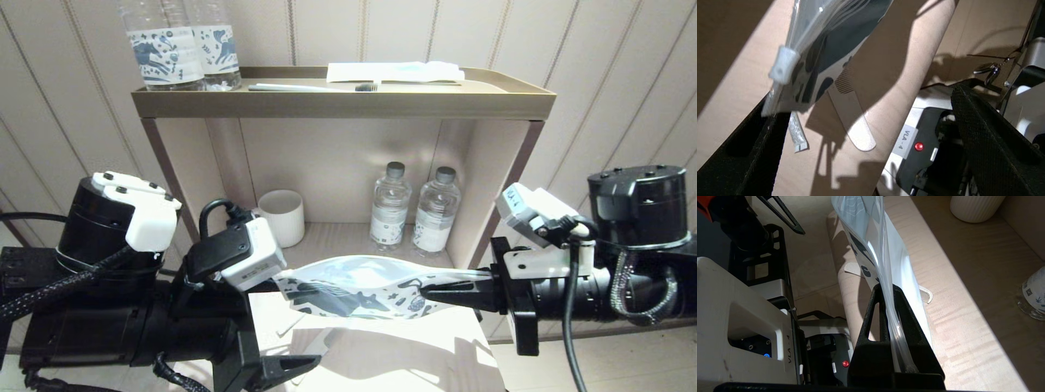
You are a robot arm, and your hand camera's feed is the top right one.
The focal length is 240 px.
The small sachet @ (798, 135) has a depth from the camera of 24.8 centimeters.
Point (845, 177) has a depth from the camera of 24.3 centimeters.
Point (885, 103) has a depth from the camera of 26.3 centimeters.
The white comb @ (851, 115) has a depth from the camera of 25.6 centimeters.
